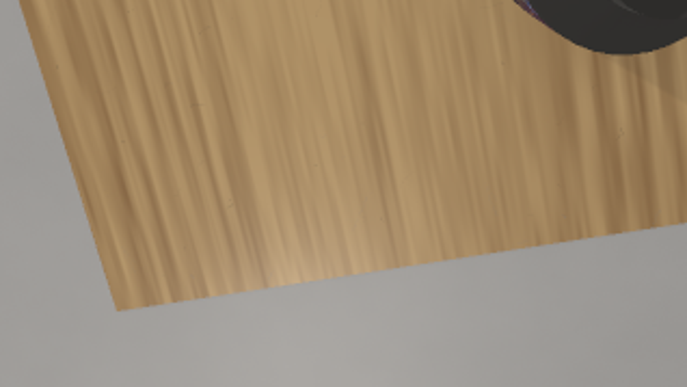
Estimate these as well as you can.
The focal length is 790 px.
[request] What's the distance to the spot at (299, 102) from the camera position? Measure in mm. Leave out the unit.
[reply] 317
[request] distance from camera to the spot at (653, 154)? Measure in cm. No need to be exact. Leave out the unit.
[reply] 31
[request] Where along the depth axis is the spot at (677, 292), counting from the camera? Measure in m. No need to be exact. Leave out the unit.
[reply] 0.33
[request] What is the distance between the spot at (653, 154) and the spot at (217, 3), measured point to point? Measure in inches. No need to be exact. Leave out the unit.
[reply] 7
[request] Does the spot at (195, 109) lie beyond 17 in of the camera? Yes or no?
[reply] no
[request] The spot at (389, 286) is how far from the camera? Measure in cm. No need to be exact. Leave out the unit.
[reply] 34
